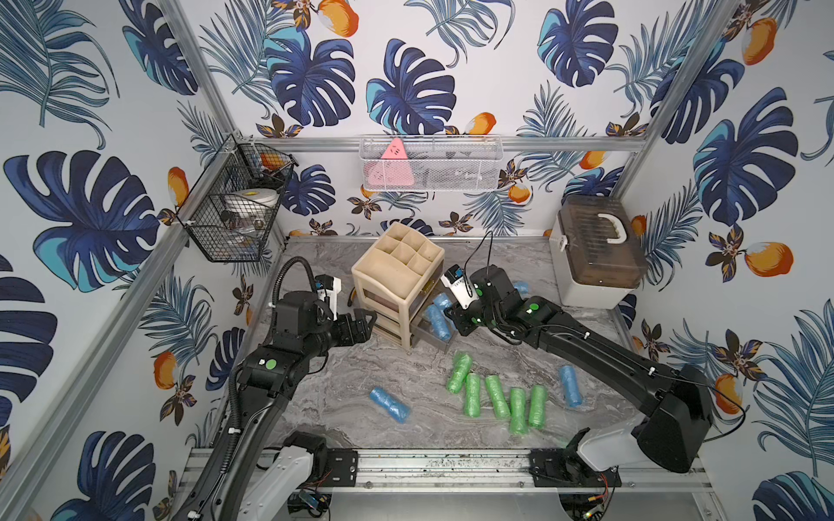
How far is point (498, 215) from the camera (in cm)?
121.3
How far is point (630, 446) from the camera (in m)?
0.515
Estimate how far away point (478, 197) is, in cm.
115.0
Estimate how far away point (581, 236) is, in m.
1.012
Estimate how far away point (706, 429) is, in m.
0.455
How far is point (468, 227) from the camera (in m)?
1.264
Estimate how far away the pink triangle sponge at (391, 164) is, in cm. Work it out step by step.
Opposite edges: (391, 141), (391, 186)
Actual size ≈ 12.2 cm
Size in pixels = 186 - 141 = 45 px
Focal length ≈ 320 px
Distance from the camera = focal length · actual size / size in pixels = 320 · 12.2 / 45 = 86.8 cm
